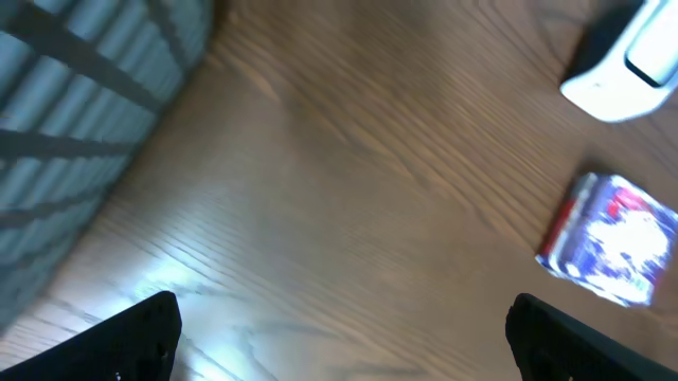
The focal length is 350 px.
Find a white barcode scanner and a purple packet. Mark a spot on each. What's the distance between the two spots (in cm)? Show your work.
White barcode scanner: pixel (620, 83), depth ~ 36.1 cm
Purple packet: pixel (606, 250), depth ~ 36.5 cm
Difference in the image plane ~ 17.9 cm
Depth difference = 36.5 - 36.1 = 0.4 cm
Straight-line distance = sqrt(difference in the image plane**2 + depth difference**2) = sqrt(17.9**2 + 0.4**2) = 17.9 cm
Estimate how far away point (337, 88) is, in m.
0.34
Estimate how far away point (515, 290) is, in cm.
41.0
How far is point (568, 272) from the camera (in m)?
0.37
